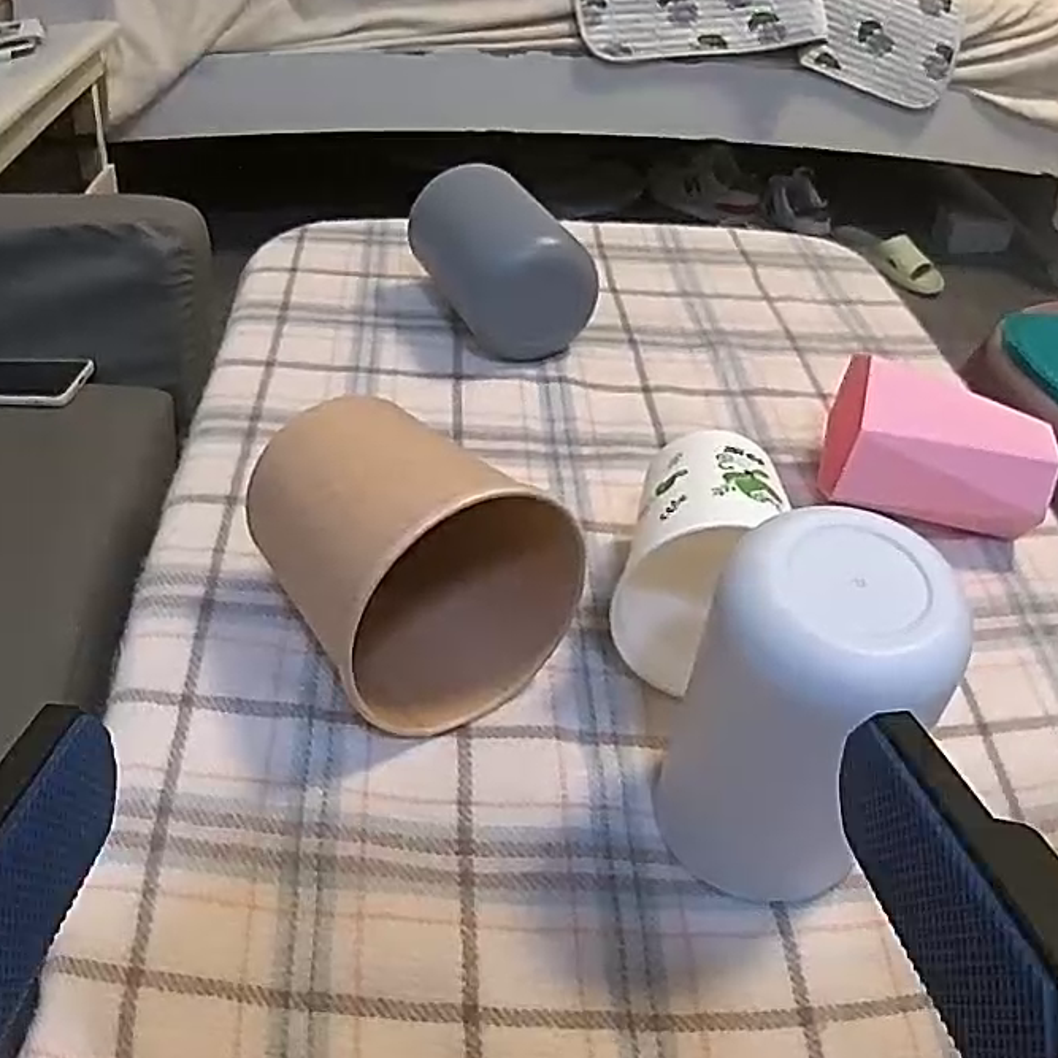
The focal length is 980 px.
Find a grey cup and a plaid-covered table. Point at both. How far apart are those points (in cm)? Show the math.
Grey cup: pixel (502, 264), depth ≈ 45.7 cm
Plaid-covered table: pixel (446, 1030), depth ≈ 22.7 cm
Offset in the image plane ≈ 24.3 cm
Depth offset = 45.7 - 22.7 = 23.0 cm
Total distance = √(offset in the image plane² + depth offset²) = √(24.3² + 23.0²) = 33.5 cm
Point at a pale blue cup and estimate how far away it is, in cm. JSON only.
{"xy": [803, 700], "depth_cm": 21.3}
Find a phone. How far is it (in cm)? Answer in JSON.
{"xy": [0, 381], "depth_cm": 80.2}
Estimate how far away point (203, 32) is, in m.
1.379
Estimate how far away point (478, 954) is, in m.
0.246
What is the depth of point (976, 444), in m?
0.360
